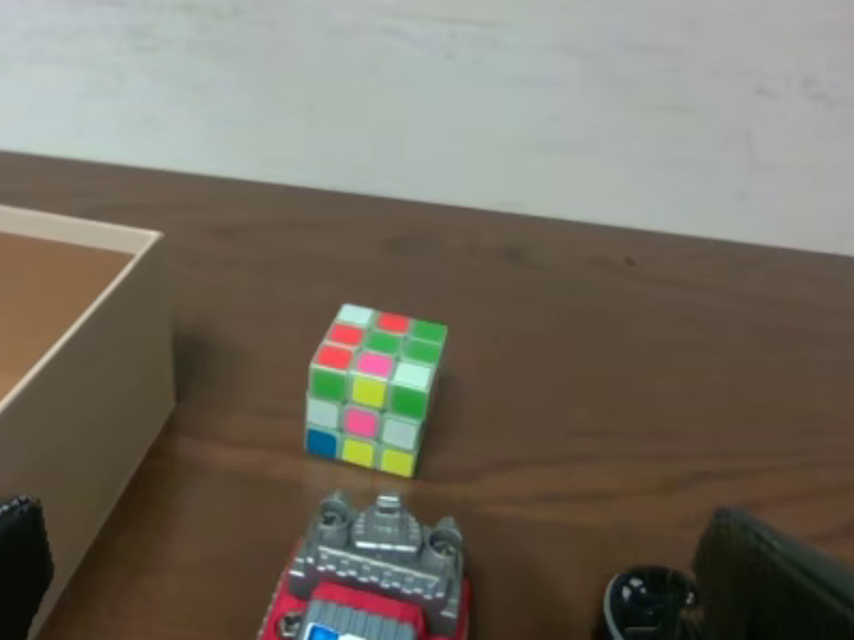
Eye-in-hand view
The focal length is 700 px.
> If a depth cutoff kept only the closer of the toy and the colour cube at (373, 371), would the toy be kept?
yes
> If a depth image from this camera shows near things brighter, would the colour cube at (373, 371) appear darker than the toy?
yes
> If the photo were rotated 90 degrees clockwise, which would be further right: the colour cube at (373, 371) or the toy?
the colour cube
